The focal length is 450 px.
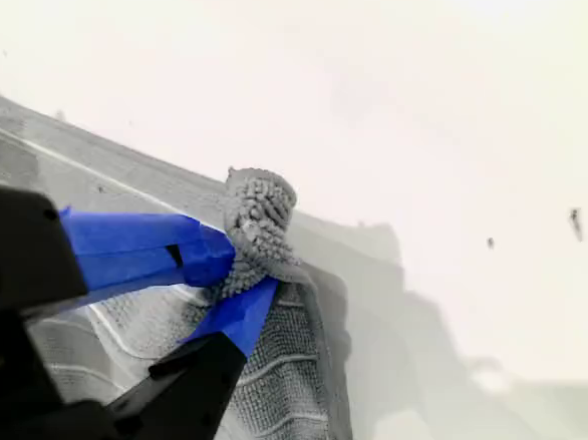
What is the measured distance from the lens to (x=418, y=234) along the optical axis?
0.417ft

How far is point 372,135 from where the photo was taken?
0.133 metres

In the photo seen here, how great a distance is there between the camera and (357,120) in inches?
5.33

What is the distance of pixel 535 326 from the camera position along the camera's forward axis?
11.3 centimetres

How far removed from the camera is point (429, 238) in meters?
0.125

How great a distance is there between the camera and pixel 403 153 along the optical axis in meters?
0.128

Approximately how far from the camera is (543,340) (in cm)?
11.2
